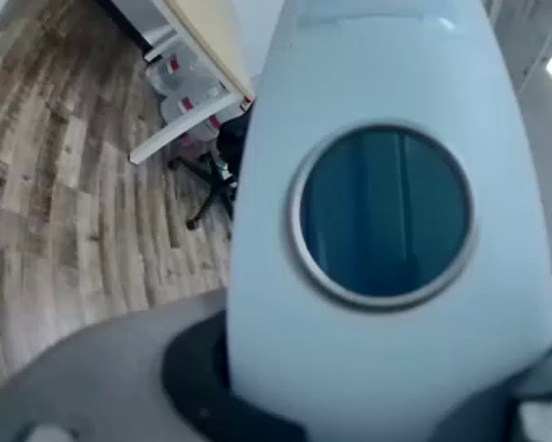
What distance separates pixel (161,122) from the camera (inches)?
68.9 inches
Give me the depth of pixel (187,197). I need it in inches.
69.7 inches
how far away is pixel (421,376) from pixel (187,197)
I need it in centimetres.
182.9 centimetres
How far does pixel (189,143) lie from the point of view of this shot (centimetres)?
189.6 centimetres
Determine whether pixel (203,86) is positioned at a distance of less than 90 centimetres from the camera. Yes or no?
no
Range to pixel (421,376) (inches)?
2.8 inches
